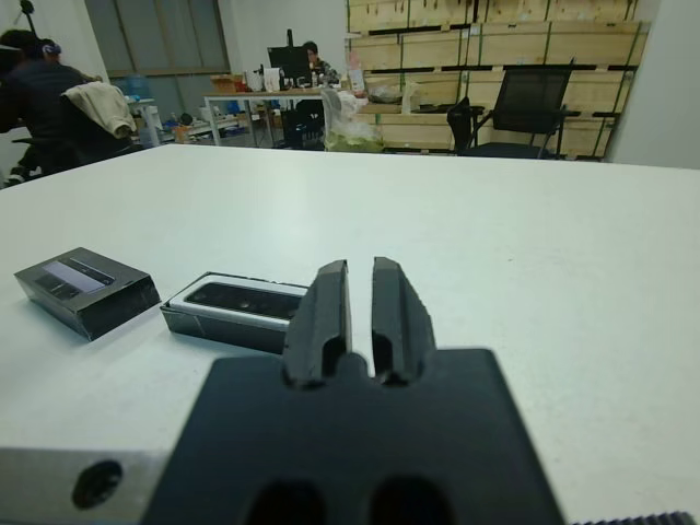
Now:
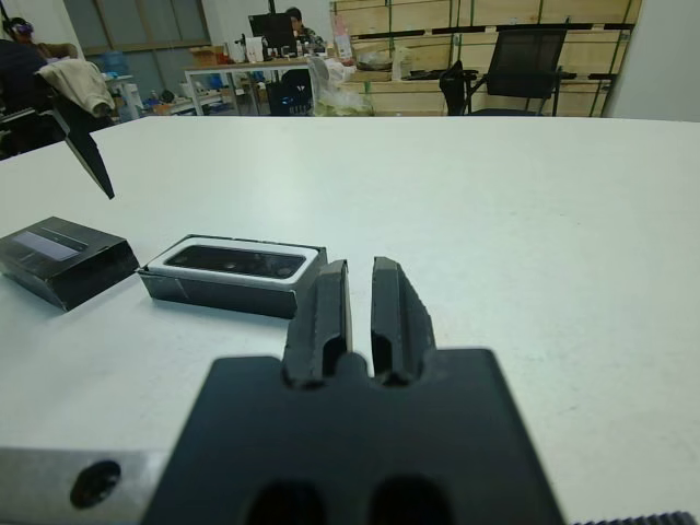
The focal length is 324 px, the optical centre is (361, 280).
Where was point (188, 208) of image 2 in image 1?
[206, 241]
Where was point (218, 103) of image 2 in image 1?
[234, 127]
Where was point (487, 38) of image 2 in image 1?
[494, 77]
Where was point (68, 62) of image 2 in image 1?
[93, 85]
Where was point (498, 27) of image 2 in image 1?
[504, 67]
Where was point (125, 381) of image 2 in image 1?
[145, 412]
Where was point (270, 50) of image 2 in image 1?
[287, 80]
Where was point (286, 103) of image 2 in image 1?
[299, 130]
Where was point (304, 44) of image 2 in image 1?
[319, 75]
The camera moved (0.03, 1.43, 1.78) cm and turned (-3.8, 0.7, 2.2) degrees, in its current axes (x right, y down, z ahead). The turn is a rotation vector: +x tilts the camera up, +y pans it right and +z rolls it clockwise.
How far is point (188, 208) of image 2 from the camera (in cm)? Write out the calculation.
In image 1: (206, 241)
Lens distortion: small
With the camera's turn undone = (206, 241) rotated by (3.8, -0.7, -2.2) degrees = (198, 225)
Shift in y = 225 − 208 = 17 px
Pixels from centre = 225 − 280 = -55 px
Depth = (focal length × move down − pixels from centre × move ahead) / shift = (324 × 1.43 − (-55) × 1.78) / 17 = (463.32 − (-97.9)) / 17 = 561.22 / 17 = 33.0 cm
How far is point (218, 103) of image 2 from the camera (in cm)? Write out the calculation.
In image 1: (234, 127)
Lens distortion: small
With the camera's turn undone = (234, 127) rotated by (3.8, -0.7, -2.2) degrees = (219, 104)
Shift in x = 219 − 218 = 1 px, too small to triangulate
Estimated depth ≈ 364.8 cm
